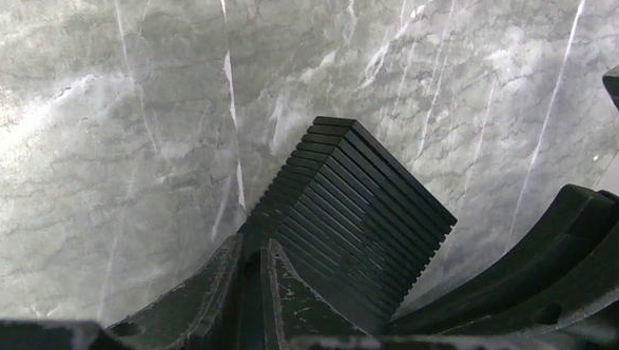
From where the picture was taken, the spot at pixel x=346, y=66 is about 18.6 centimetres away.
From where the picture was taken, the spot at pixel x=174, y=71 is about 15.5 centimetres away.
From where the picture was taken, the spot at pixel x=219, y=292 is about 9.3 centimetres away.
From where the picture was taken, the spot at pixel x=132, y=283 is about 15.6 centimetres away.
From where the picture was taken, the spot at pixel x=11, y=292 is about 13.8 centimetres away.
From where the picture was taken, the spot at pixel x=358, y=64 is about 18.9 centimetres away.
